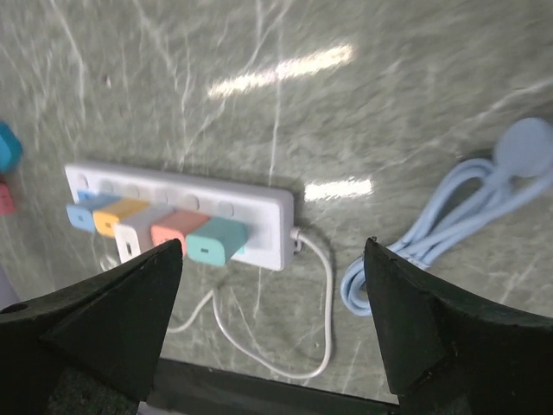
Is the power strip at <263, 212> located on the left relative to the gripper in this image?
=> Yes.
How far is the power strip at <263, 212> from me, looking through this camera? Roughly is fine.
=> 32 cm.
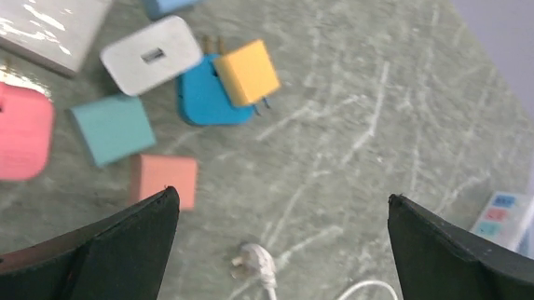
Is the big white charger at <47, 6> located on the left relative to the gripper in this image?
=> Yes.
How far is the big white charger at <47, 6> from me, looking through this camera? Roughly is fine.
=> 21 cm.
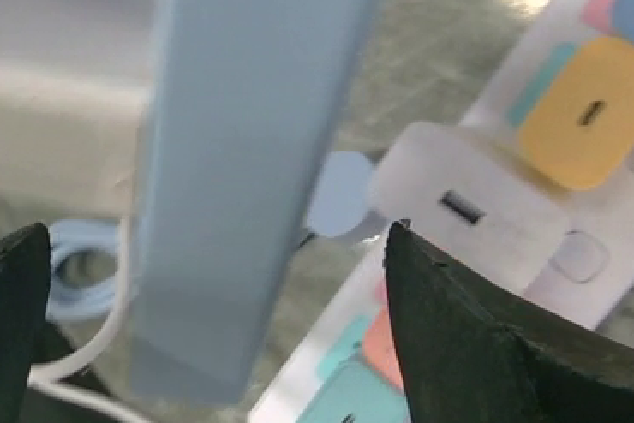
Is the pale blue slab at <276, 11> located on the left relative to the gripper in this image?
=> No.
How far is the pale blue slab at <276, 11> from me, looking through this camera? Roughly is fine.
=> 8 cm.
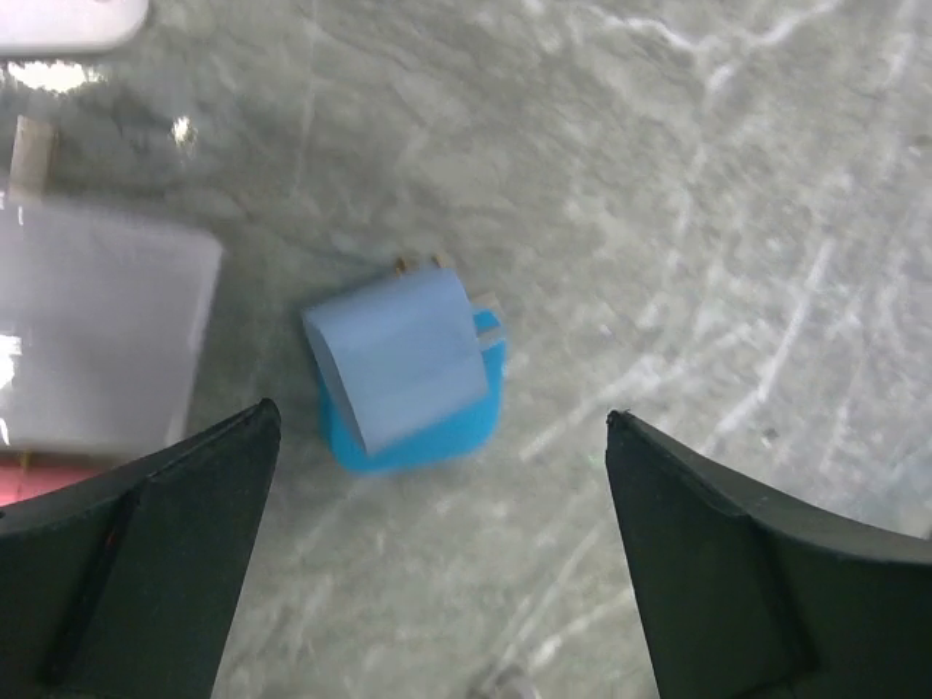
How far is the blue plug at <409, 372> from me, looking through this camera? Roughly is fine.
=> 16 cm.
